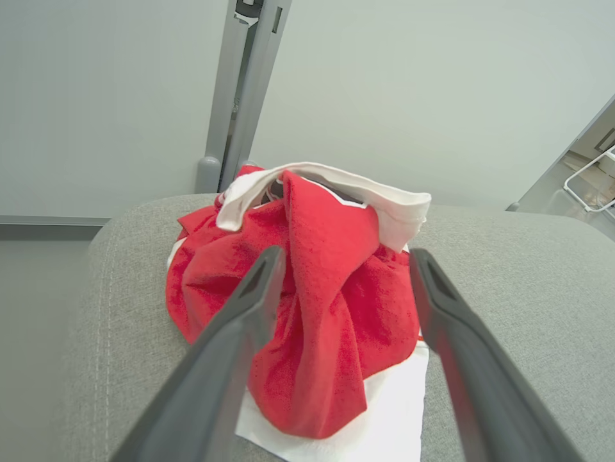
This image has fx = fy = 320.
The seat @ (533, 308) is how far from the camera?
35.7 centimetres
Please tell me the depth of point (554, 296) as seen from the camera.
39.4 centimetres
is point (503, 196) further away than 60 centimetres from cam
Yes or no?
Yes
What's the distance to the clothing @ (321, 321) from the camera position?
13.6 centimetres
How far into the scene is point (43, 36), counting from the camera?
39.8 centimetres
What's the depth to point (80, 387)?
21.1 centimetres
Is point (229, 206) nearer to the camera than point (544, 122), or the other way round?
Point (229, 206)
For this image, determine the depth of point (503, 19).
55.2 centimetres
